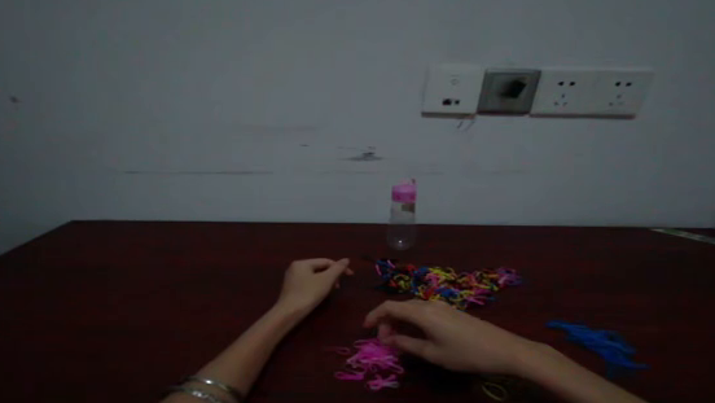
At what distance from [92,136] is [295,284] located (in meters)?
0.517

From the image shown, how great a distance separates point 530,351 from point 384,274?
0.270 m

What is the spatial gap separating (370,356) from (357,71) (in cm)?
53.8

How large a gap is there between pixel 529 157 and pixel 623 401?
0.523 meters

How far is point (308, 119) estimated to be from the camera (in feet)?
2.213

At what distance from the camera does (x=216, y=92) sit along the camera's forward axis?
2.165 feet

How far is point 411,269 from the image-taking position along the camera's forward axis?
553 millimetres

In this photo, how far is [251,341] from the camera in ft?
1.142

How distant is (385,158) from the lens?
0.704m

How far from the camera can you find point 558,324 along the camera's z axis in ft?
1.430

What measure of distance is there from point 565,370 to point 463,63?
552 mm

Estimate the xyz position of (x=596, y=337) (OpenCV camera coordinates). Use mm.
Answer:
(246, 186, 404)

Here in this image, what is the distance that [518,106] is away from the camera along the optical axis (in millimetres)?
647

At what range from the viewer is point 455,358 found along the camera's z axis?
304 millimetres

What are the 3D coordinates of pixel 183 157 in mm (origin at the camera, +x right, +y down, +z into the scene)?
(-295, -97, 682)

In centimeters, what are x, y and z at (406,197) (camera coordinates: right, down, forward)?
(7.3, -0.7, 59.6)

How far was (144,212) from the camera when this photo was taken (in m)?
0.700
